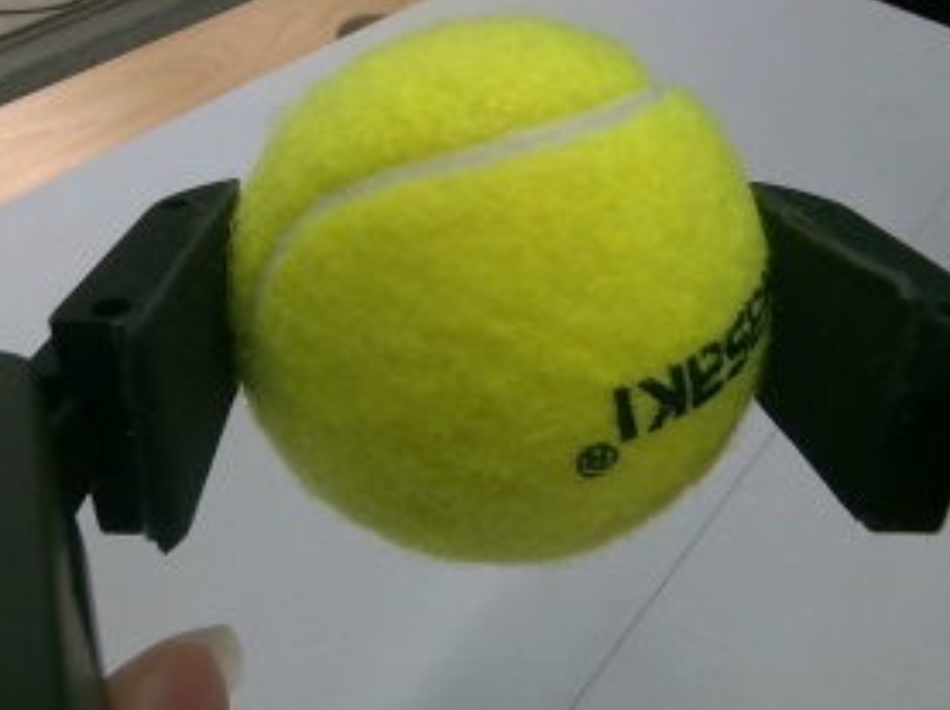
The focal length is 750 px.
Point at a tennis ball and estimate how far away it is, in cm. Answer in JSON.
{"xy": [502, 286], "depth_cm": 7.8}
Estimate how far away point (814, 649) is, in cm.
21.8
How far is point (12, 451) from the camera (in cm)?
6.5
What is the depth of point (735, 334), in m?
0.09
